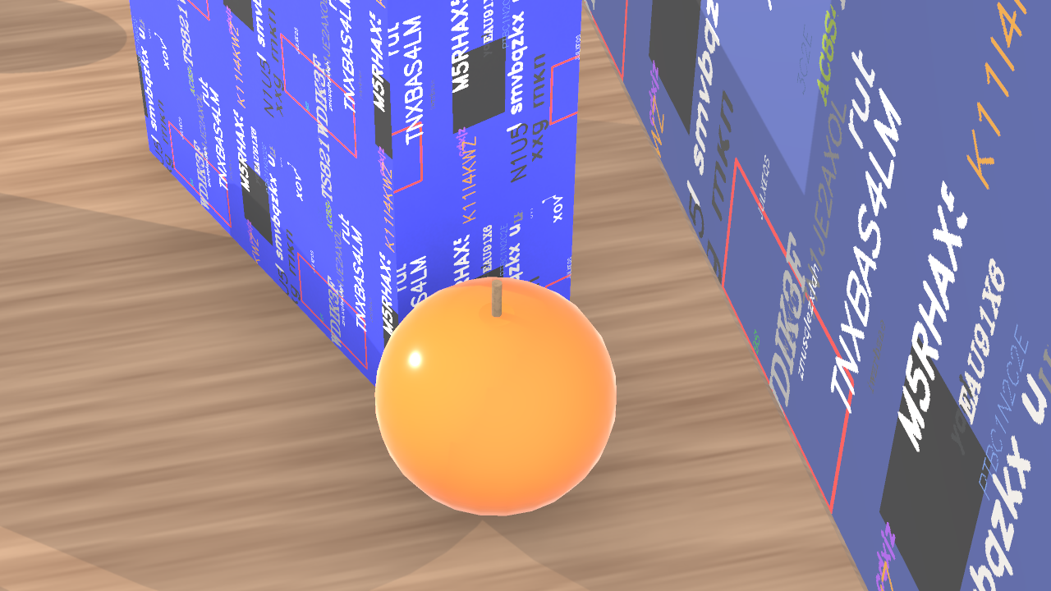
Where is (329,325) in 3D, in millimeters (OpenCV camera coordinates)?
(-55, 8, 574)

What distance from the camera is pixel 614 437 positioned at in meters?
0.552

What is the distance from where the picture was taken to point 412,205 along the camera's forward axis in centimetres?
51.1

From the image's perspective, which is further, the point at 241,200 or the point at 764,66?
the point at 764,66

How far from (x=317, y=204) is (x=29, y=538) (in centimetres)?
11.4

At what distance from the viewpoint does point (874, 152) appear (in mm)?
598

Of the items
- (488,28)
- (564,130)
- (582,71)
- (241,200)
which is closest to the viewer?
(488,28)

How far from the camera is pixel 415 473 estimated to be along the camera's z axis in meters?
0.509

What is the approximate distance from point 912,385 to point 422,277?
0.517 ft

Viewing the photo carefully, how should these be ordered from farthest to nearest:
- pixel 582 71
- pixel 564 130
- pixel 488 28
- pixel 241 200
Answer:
pixel 582 71
pixel 241 200
pixel 564 130
pixel 488 28

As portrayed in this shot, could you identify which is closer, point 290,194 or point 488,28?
point 488,28

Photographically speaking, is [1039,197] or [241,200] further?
[241,200]

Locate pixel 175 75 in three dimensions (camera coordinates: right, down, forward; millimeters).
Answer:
(-101, -64, 596)

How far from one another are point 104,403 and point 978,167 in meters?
0.241

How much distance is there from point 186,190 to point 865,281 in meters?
0.208

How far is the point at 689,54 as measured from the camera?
765 millimetres

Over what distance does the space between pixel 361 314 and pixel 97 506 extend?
85 millimetres

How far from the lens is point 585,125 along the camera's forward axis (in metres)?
0.654

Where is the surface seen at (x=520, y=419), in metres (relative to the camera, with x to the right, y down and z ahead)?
(-0.001, 0.030, 0.494)

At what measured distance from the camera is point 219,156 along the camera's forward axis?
0.592 meters

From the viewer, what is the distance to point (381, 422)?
20.21 inches

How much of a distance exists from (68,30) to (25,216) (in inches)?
3.81

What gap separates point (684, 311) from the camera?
59.0 cm
